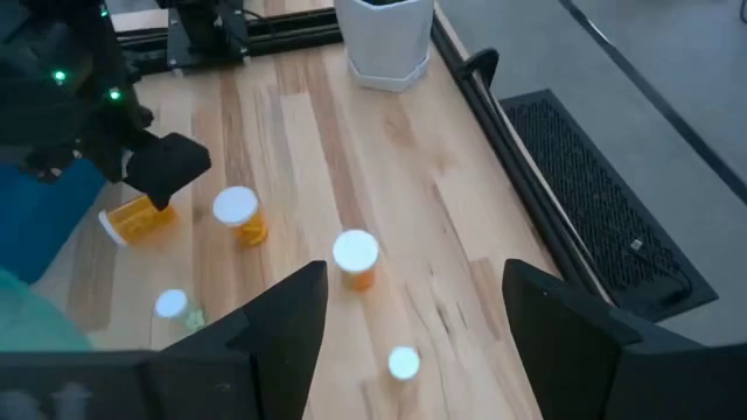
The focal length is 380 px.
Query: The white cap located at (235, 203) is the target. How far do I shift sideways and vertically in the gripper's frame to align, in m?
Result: Move 0.162 m to the left and 0.078 m down.
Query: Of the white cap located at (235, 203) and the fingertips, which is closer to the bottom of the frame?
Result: The fingertips are closer to the bottom edge than the white cap located at (235, 203).
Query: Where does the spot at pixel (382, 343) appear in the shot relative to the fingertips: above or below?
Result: In the shot, the spot at pixel (382, 343) is below the fingertips.
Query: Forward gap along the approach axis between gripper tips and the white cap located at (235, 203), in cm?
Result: The white cap located at (235, 203): 28.1 cm.
